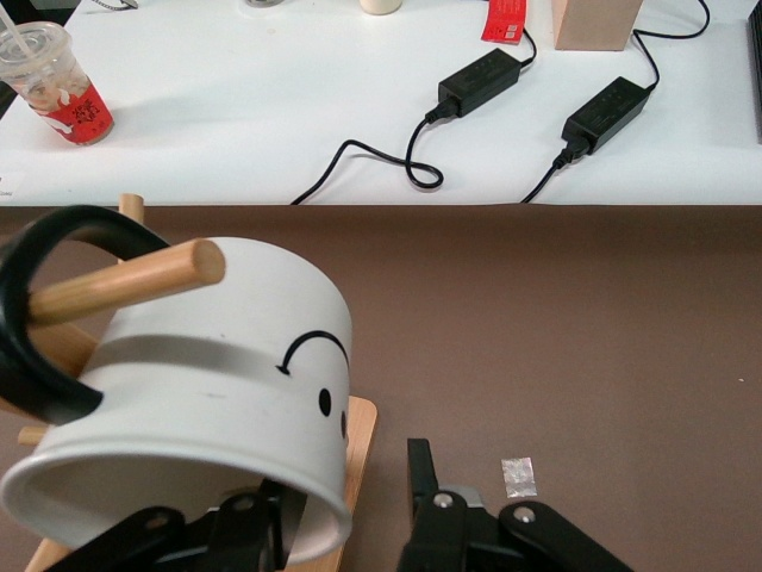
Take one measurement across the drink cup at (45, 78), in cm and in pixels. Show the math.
True size: about 8.1 cm
Opposite edges: (25, 100), (72, 51)
Size in the image = sqrt((72 - 25)^2 + (100 - 51)^2) = 68 px
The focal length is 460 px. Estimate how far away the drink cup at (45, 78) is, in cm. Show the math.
Depth = focal length * true size / size in the image = 460 * 8.1 / 68 = 54.8 cm
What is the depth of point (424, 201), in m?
0.528
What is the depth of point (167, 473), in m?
0.164
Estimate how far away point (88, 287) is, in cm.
10.4
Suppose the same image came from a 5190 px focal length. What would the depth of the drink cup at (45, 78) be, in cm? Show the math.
Depth = focal length * true size / size in the image = 5190 * 8.1 / 68 = 618.2 cm
